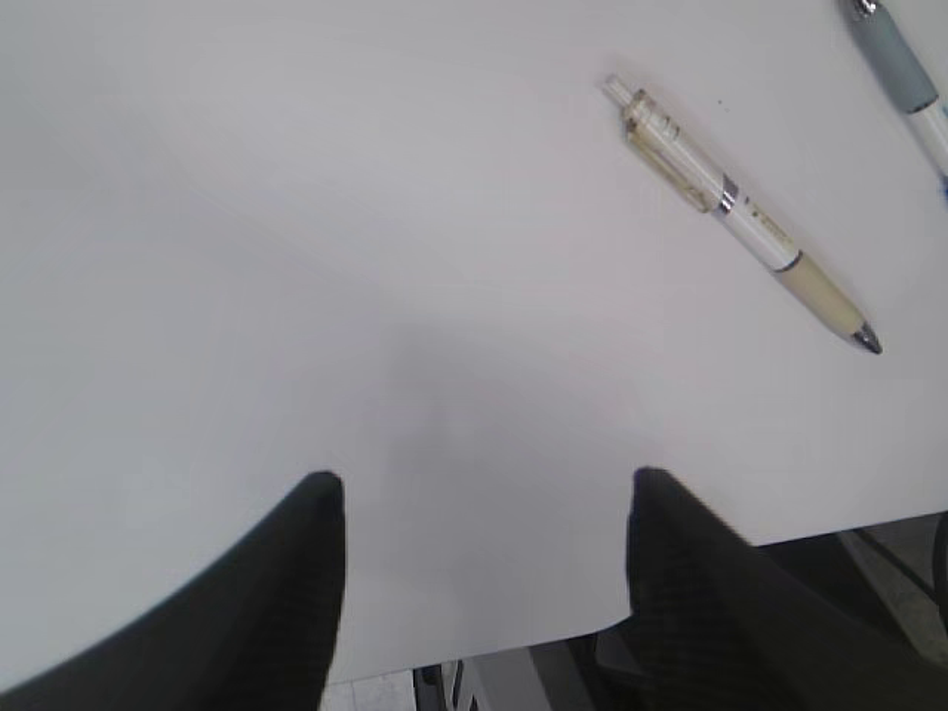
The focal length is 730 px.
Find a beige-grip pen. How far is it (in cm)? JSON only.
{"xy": [659, 139], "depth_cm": 25.7}
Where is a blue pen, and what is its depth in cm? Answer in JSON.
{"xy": [904, 77], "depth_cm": 26.8}
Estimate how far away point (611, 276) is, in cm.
27.4
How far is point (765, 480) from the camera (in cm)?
29.9
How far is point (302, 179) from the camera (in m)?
0.251
